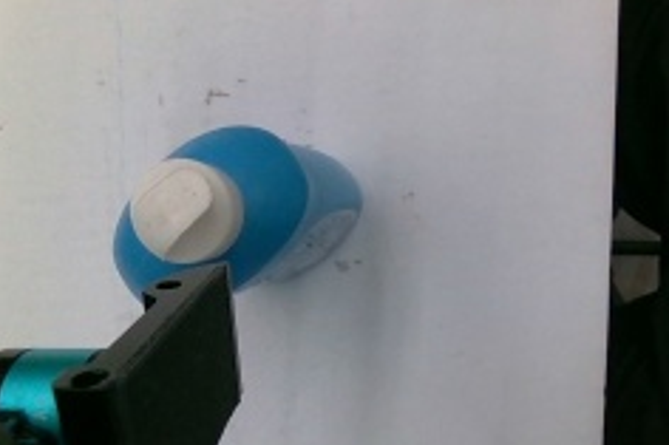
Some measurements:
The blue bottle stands 7.6 inches high.
